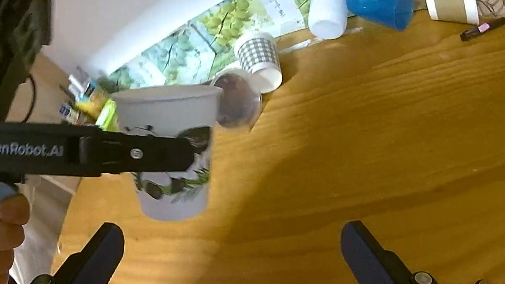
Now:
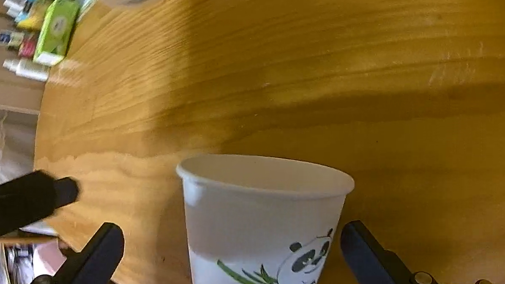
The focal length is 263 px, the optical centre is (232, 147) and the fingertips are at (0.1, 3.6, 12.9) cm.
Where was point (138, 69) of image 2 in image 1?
[227, 179]
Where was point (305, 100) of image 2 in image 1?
[361, 203]
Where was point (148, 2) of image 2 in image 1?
[236, 129]
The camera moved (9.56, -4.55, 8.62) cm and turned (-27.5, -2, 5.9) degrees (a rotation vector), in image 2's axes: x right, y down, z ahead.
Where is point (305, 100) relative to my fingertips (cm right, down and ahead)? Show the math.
Same point in image 1: (361, 203)
Lens distortion: too large to triangulate
Depth by eye ≈ 14.3 cm
Right of the camera ≈ 4.1 cm
Down from the camera ≈ -2.7 cm
Offset = (right, down, depth) - fingertips = (4.1, -2.7, 14.3) - (0.1, 3.6, 12.9) = (4.0, -6.3, 1.4) cm
Would closing now pinch that exact spot? no
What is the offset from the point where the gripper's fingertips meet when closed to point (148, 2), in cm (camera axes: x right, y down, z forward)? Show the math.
Same point in image 1: (236, 129)
Lens distortion: too large to triangulate
Depth by eye ≈ 22.4 cm
Right of the camera ≈ -8.4 cm
Down from the camera ≈ -14.5 cm
Offset = (right, down, depth) - fingertips = (-8.4, -14.5, 22.4) - (0.1, 3.6, 12.9) = (-8.5, -18.1, 9.5) cm
Would closing now pinch that exact spot? no
